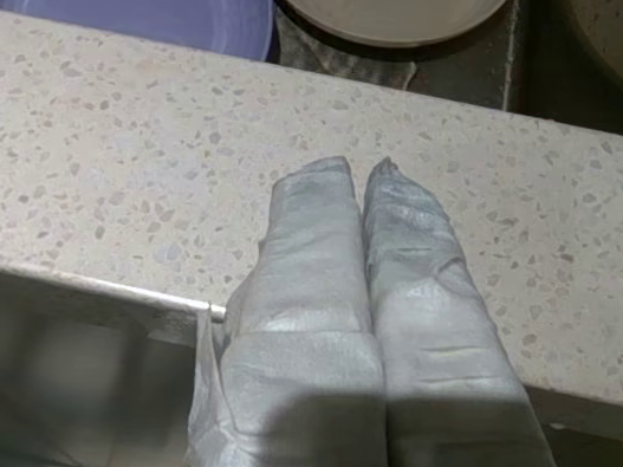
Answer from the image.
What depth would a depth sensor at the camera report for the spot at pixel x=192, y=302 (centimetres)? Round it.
About 24 centimeters
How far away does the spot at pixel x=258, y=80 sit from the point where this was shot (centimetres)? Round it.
About 28 centimeters
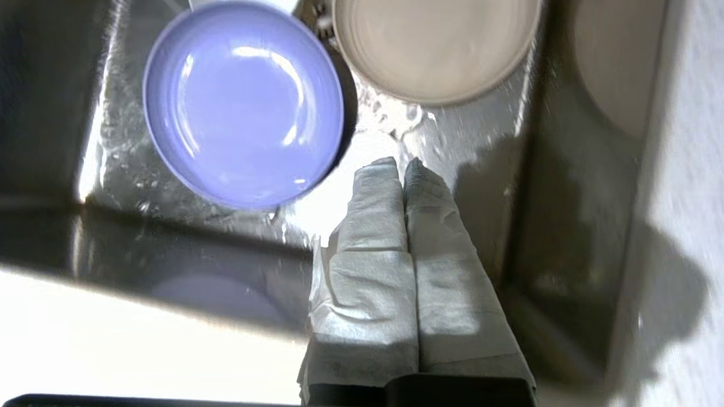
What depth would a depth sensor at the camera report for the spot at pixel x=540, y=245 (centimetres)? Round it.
About 32 centimeters
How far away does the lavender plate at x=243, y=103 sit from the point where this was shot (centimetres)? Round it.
About 40 centimeters
